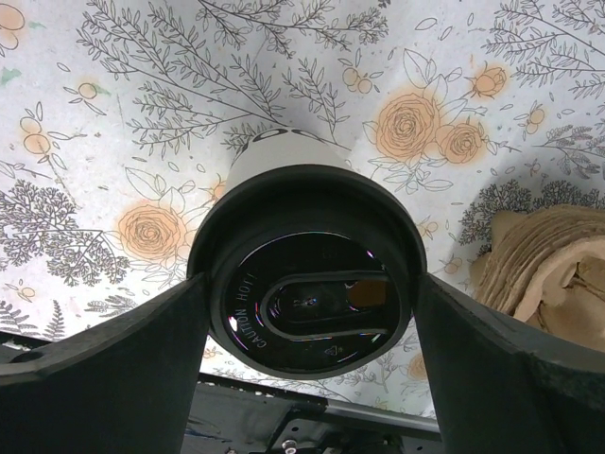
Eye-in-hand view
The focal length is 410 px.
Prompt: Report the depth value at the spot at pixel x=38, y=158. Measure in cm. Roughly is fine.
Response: Estimated at 23 centimetres.

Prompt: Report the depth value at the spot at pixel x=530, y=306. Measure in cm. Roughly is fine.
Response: Estimated at 23 centimetres.

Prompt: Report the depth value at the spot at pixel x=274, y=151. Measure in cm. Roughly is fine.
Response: Estimated at 19 centimetres.

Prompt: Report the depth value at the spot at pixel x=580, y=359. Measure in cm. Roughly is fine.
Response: Estimated at 7 centimetres.

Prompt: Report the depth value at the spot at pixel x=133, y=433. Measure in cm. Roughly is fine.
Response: Estimated at 9 centimetres.

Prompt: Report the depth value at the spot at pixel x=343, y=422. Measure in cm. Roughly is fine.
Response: Estimated at 37 centimetres.

